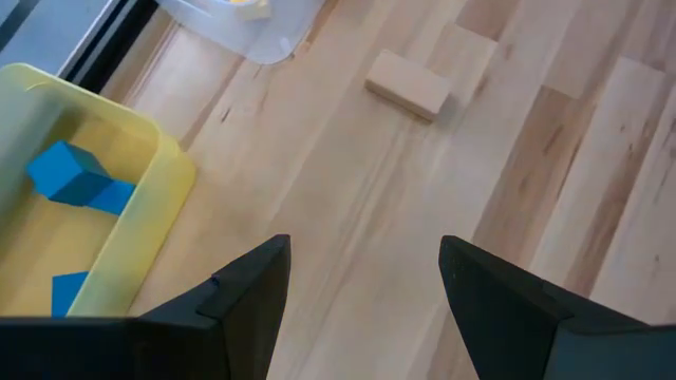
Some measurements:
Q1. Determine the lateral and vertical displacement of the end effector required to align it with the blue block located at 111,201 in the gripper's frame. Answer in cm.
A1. The gripper should go 17.8 cm left and 3.5 cm down.

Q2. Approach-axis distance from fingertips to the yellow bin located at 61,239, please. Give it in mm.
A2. 134 mm along the approach axis.

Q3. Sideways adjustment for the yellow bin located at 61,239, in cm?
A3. Roughly 22.4 cm left.

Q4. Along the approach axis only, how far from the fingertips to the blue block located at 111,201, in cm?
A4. Around 13.5 cm to go.

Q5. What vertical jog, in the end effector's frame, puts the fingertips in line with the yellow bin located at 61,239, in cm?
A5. The gripper should go 6.6 cm down.

